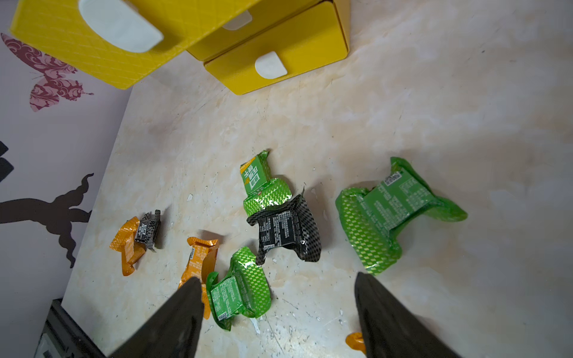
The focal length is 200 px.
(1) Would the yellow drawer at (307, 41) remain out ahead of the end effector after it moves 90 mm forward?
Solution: Yes.
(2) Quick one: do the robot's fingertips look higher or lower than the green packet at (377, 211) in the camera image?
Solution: Lower.
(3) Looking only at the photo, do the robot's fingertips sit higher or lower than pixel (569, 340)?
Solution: Higher.
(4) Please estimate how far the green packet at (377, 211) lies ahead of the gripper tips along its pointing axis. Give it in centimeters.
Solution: About 7.8 cm.
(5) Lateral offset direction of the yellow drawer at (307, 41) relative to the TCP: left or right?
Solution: Right.
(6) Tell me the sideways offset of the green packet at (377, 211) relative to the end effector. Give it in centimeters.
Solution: Right 8.2 cm.
